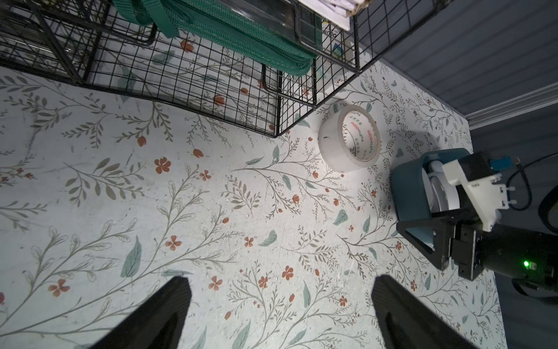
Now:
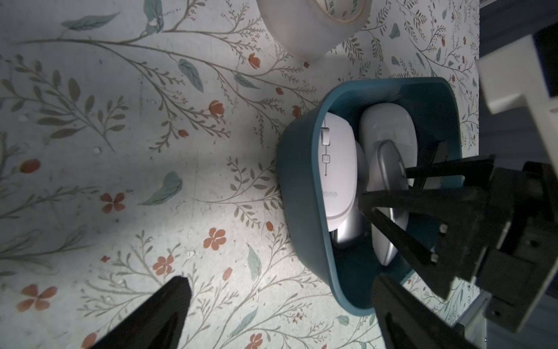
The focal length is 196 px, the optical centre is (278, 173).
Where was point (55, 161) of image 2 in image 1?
[233, 219]
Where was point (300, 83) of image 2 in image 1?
[338, 186]
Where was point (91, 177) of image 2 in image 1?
[243, 228]
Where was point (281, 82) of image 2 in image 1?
[328, 185]
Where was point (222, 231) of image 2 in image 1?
[292, 269]
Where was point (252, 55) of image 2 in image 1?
[314, 171]
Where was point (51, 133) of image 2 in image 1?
[234, 206]
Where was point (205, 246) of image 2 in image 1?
[282, 276]
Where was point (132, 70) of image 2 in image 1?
[264, 180]
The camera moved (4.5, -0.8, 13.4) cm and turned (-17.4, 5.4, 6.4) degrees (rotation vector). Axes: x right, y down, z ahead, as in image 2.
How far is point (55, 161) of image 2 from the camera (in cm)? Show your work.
In image 1: (233, 219)
Lens distortion: small
Corrected for the turn = (233, 219) rotated by (17.4, -5.4, -6.4) degrees = (217, 165)
Parallax in x = 217 - 55 = 162 px
Pixels from centre = 217 - 278 = -61 px
Depth = (focal length × move right - pixels from centre × move ahead) / parallax = (196 × 4.5 - (-61) × 13.4) / 162 = (882 - (-817.4)) / 162 = 1699.4 / 162 = 10.5 cm
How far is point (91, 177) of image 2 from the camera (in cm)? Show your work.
In image 1: (243, 228)
Lens distortion: small
Corrected for the turn = (243, 228) rotated by (17.4, -5.4, -6.4) degrees = (228, 172)
Parallax in x = 228 - 91 = 137 px
Pixels from centre = 228 - 278 = -50 px
Depth = (focal length × move right - pixels from centre × move ahead) / parallax = (196 × 4.5 - (-50) × 13.4) / 137 = (882 - (-670)) / 137 = 1552 / 137 = 11.3 cm
